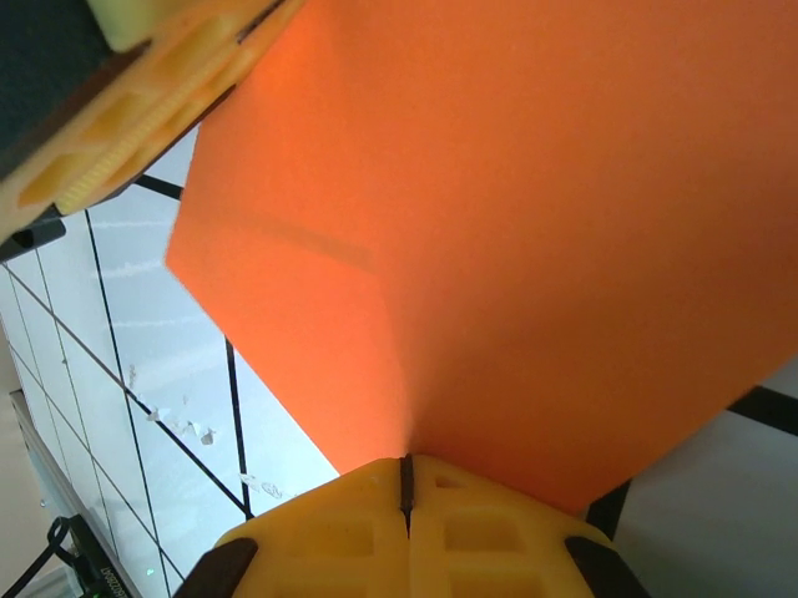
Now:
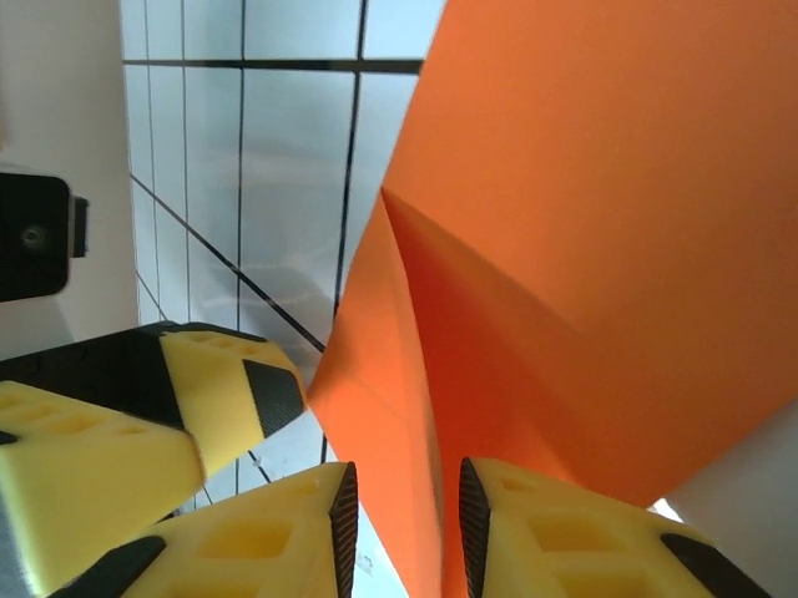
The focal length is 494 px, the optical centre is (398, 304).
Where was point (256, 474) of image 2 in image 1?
[157, 433]
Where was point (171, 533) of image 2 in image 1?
on the gripper
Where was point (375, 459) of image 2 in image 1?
[306, 337]
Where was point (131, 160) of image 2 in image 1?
out of view
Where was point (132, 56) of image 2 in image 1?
out of view
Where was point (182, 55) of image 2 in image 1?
out of view
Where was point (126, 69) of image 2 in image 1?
out of view
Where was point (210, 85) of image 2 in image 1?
out of view
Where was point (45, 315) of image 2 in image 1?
out of view
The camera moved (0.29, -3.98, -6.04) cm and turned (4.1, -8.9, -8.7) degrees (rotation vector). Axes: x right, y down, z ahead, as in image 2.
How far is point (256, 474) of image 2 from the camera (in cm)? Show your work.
Match in image 1: (157, 433)
Lens distortion: small
Without the rotation = (157, 433) rotated by (-4.1, 8.9, 8.7) degrees = (224, 431)
Disparity in y = 431 - 474 = -43 px
Pixels from centre = 431 - 304 = 127 px
Depth = (focal length * move down - pixels from centre * move ahead) / disparity = (494 * (-3.98) - 127 * (-6.04)) / (-43) = (-1966.12 - (-767.08)) / (-43) = -1199.04 / (-43) = 27.9 cm
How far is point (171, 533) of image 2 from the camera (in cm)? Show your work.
Match in image 1: it moves with the camera, so can't triangulate
Estimated depth ~ 6.5 cm
